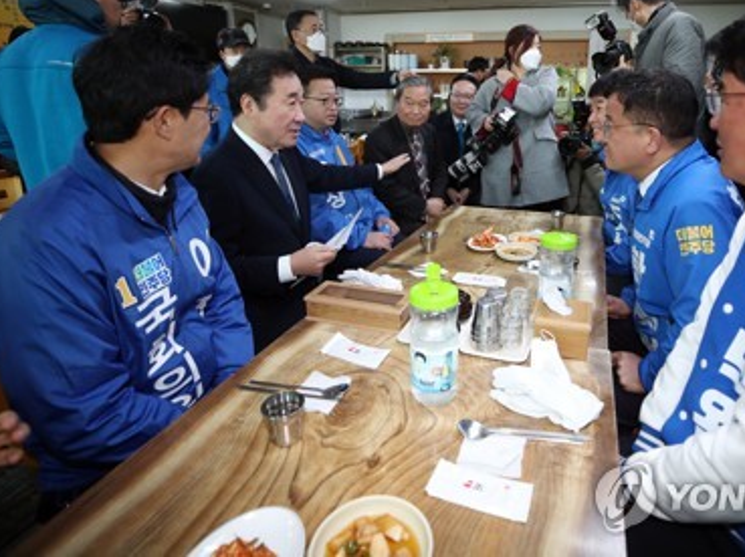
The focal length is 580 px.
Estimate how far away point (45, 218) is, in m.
0.917
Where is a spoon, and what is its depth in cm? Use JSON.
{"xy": [519, 432], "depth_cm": 82.7}
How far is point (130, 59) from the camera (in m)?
1.017
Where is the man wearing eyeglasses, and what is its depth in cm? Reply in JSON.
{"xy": [112, 271], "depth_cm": 96.6}
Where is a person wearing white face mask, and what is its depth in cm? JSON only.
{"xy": [534, 124], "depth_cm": 275.5}
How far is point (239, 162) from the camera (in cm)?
154.7
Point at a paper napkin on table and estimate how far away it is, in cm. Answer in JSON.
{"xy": [481, 491], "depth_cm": 73.8}
